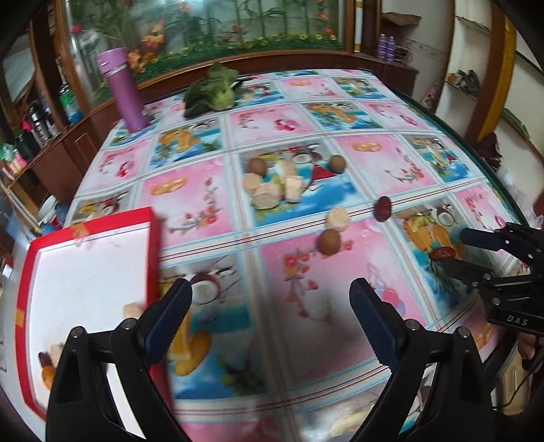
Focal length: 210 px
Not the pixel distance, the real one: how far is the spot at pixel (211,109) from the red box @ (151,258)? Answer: 34.6 centimetres
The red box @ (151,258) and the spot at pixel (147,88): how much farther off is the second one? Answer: 70.1 centimetres
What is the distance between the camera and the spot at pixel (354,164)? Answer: 25.3 centimetres
